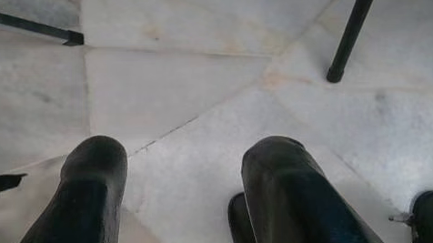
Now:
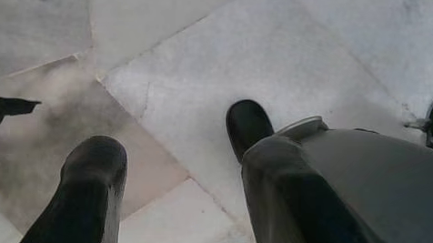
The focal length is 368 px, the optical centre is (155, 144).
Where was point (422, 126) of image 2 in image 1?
[406, 220]
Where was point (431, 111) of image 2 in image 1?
[414, 206]
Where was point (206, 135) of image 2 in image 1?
[200, 229]
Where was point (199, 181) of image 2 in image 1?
out of view
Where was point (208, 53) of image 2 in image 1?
[200, 151]
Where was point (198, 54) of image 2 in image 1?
[191, 152]
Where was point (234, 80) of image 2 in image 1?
[225, 177]
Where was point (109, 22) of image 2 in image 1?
[107, 122]
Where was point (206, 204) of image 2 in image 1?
out of view
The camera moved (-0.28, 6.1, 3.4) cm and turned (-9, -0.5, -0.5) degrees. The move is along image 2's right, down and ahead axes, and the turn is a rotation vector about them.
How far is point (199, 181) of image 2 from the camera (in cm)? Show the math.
Same point in image 1: out of view, so can't triangulate
Depth by eye ≈ 60.5 cm
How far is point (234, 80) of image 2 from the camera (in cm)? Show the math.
Same point in image 1: (225, 177)
Lens distortion: small
With the camera's turn undone = (225, 177) rotated by (9, 0.5, 0.5) degrees = (228, 120)
Shift in y = 120 - 80 = 40 px
Pixels from centre = 120 - 144 = -24 px
Depth = (focal length × move down - pixels from centre × move ahead) / shift = (368 × 6.1 - (-24) × 3.4) / 40 = (2244.8 - (-81.6)) / 40 = 2326.4 / 40 = 58.2 cm
